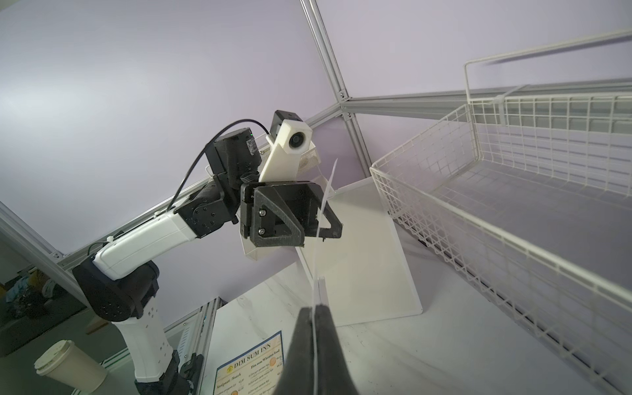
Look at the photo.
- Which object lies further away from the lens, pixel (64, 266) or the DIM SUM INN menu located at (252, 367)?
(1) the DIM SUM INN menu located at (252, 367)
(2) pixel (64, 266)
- (2) pixel (64, 266)
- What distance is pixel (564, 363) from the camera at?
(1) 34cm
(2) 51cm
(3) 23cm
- (1) 34cm
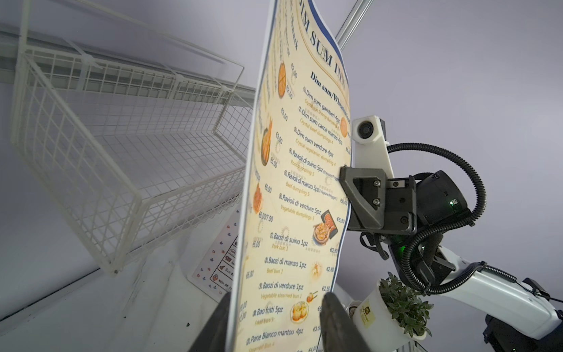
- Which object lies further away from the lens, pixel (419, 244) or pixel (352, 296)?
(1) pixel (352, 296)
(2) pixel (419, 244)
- (1) pixel (352, 296)
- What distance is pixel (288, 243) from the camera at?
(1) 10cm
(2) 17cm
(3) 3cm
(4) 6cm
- (2) 17cm
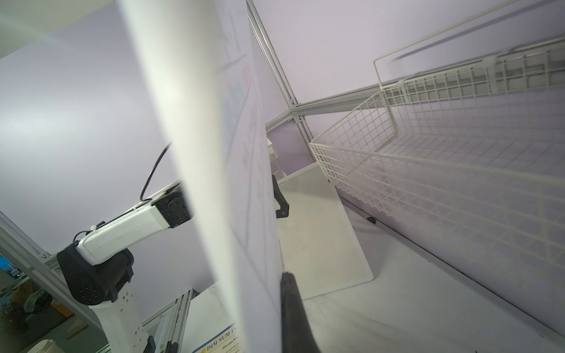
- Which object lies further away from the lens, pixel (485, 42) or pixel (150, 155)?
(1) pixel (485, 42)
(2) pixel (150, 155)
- (2) pixel (150, 155)
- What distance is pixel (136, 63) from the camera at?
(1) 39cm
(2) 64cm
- (2) 64cm
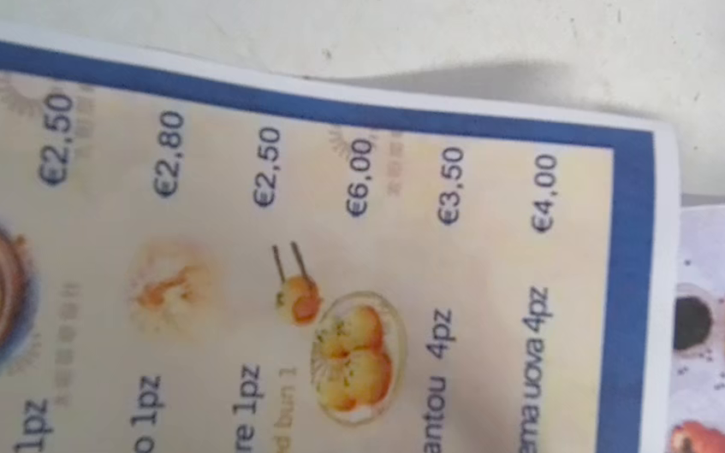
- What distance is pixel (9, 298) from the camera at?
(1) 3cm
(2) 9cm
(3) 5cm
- (2) 9cm
